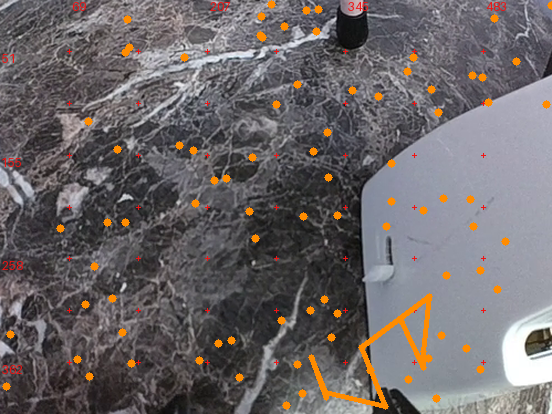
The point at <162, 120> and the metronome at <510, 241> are 143 millimeters apart.
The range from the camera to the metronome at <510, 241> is 93 millimeters.
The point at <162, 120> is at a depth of 160 millimeters.
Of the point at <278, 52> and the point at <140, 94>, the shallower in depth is the point at <140, 94>.
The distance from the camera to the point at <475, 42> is 279 millimeters.
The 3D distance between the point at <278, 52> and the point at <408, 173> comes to 106 millimeters.
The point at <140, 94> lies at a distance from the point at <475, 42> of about 279 millimeters.
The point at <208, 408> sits 119 millimeters from the camera.
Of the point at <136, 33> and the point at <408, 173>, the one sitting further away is the point at <136, 33>.
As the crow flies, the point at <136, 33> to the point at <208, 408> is 180 millimeters.
